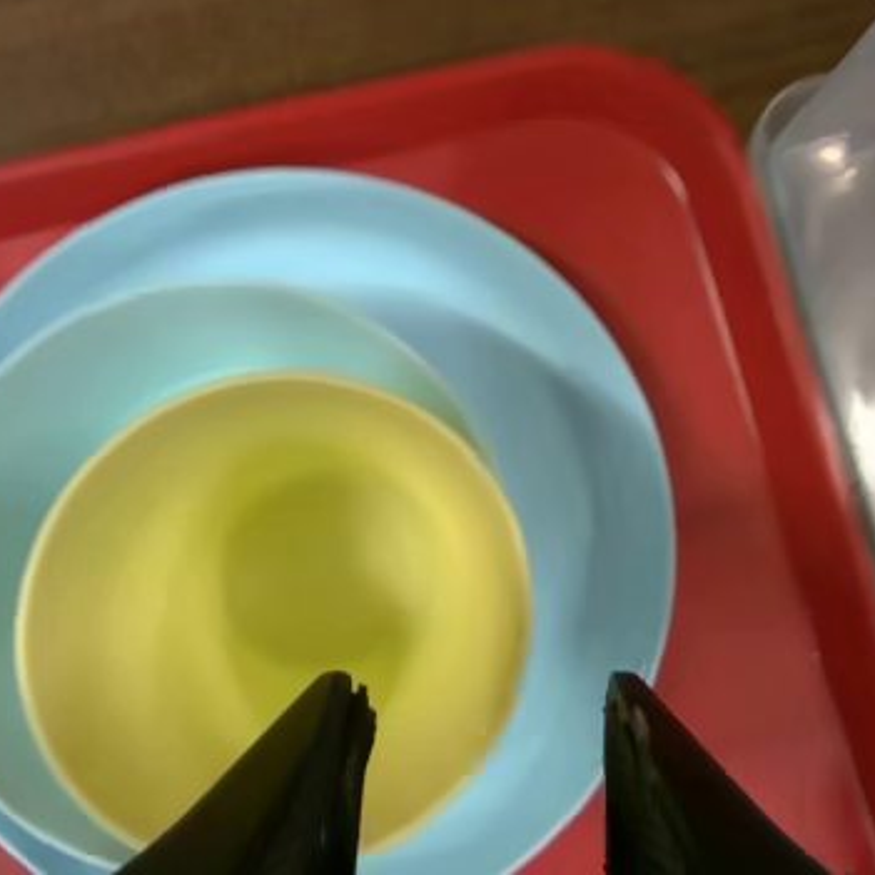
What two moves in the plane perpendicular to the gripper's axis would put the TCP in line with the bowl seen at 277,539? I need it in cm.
The gripper should go 4.9 cm to the left and 3.6 cm down.

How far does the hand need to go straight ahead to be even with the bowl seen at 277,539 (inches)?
Looks like 3.5 in.

